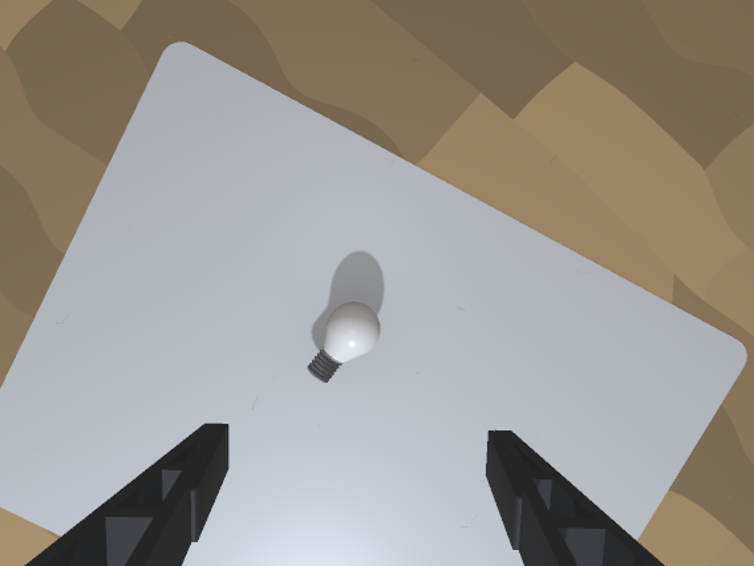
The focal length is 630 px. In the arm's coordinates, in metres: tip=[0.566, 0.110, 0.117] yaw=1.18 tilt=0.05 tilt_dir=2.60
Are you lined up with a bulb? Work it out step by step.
Bulb: at (345, 338)
Spot straight below the gripper: (359, 289)
Error right in the picture ≈ -0.007 m
Error up in the picture ≈ -0.020 m
Picture right, in the arm's axes = (cos(yaw), sin(yaw)) = (cos(1.18), sin(1.18)) = (0.381, 0.925)
Picture up, in the arm's axes = (-sin(yaw), cos(yaw)) = (-0.925, 0.381)
Move = error right × picture right + error up × picture up = -0.007 × (0.381, 0.925) + (-0.020) × (-0.925, 0.381) = (0.016, -0.014) m
Goal = tip + move = (0.566, 0.110) + (0.016, -0.014) = (0.582, 0.096) m
Distance to move = √(0.016² + (-0.014)²) = 0.021 m
Lined up (within 0.02 m)? 0.021 ≥ 0.02, so no
